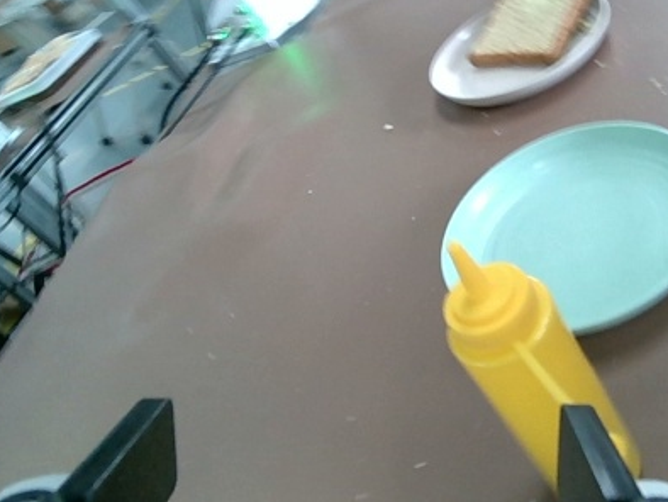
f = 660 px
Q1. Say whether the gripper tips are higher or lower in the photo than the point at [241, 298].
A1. Lower

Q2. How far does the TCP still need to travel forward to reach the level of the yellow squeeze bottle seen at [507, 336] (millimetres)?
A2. Approx. 85 mm

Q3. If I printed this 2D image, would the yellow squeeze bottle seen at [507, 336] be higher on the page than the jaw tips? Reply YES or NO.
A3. YES

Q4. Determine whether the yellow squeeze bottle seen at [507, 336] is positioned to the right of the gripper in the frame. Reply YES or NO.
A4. YES

